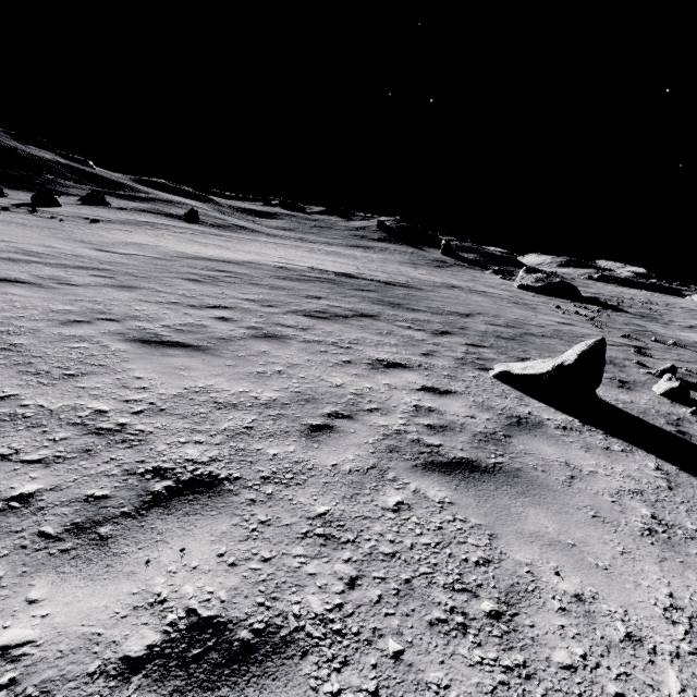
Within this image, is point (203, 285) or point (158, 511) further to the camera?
point (203, 285)

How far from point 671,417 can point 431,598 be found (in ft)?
21.8

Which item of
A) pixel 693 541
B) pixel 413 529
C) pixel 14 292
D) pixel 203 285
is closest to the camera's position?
pixel 413 529

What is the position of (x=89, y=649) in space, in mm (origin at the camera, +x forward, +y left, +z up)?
(1382, 1026, -1194)

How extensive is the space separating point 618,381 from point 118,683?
958 centimetres

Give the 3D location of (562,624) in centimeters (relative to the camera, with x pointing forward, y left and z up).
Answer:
(189, -116, -150)

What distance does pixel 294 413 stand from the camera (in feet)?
11.8

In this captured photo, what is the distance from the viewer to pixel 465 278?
38.5 metres

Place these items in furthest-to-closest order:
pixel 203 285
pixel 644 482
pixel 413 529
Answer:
pixel 203 285 > pixel 644 482 > pixel 413 529

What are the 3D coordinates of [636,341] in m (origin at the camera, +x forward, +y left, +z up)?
(14.45, -11.95, 0.29)

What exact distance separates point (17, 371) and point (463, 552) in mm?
4229

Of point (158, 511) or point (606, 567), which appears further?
point (606, 567)

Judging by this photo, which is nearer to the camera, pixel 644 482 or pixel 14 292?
pixel 644 482

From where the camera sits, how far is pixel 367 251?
177 ft

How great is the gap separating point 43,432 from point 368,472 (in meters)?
2.48

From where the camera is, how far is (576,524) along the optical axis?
2.75 meters

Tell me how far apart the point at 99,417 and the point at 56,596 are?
1644 mm

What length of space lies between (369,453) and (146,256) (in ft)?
42.9

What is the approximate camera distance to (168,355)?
14.6ft

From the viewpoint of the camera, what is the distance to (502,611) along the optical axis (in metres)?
1.90

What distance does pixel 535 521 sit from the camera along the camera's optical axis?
2689 millimetres

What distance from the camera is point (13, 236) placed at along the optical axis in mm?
11680

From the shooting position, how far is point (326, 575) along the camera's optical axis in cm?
190
